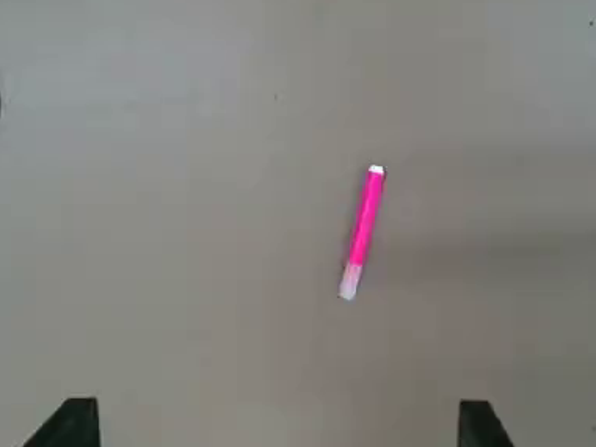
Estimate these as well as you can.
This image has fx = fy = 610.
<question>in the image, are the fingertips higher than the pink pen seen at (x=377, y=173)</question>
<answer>No.</answer>
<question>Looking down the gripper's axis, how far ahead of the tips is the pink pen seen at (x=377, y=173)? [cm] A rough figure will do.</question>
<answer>42 centimeters.</answer>
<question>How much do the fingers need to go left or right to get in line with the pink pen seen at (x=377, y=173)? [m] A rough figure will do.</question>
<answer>Right 0.06 meters.</answer>
